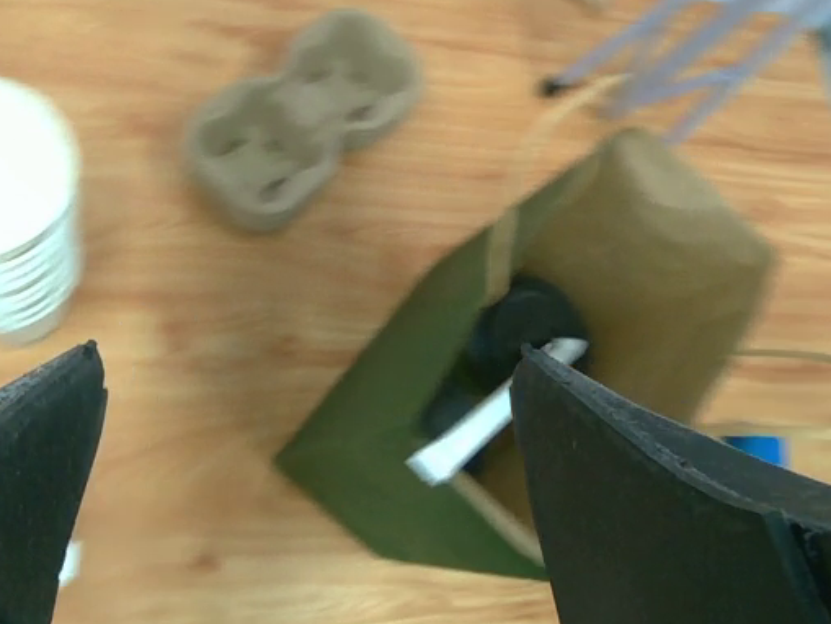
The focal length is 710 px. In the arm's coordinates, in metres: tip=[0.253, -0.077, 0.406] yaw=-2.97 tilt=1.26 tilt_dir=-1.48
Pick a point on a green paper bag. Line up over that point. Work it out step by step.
Green paper bag: at (626, 232)
Going straight down, the gripper lands at: (172, 492)
Gap right in the image ~ 0.243 m
Gap up in the image ~ 0.143 m
Image right, in the arm's axes = (cos(yaw), sin(yaw)) = (cos(-2.97), sin(-2.97)) = (-0.985, -0.171)
Image up, in the arm's axes = (-sin(yaw), cos(yaw)) = (0.171, -0.985)
Move = gap right * image right + gap up * image up = 0.243 * (-0.985, -0.171) + 0.143 * (0.171, -0.985) = (-0.215, -0.182) m
New position = tip + move = (0.253, -0.077) + (-0.215, -0.182) = (0.038, -0.259) m
Distance to move = sqrt((-0.215)**2 + (-0.182)**2) = 0.282 m
Lined up to begin with (within 0.02 m)? 0.282 >= 0.02, so no
